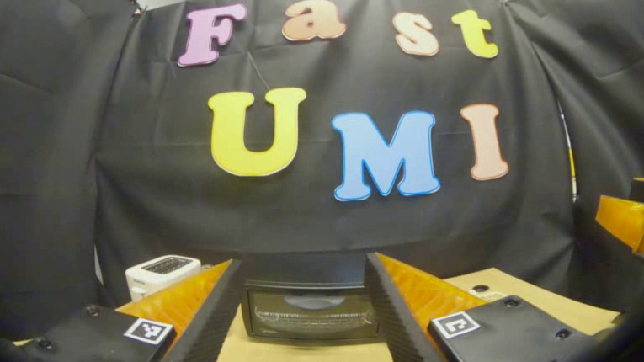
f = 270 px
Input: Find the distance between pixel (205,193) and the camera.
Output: 86.1 centimetres
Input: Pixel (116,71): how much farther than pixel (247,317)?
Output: 34.0 centimetres
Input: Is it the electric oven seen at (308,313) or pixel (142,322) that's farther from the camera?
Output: The electric oven seen at (308,313)
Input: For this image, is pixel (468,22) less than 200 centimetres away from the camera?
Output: Yes
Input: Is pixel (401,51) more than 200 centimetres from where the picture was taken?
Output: No
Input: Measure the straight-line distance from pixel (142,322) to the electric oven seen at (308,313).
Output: 51.9 centimetres
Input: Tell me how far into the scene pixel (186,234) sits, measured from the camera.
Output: 86.3 centimetres
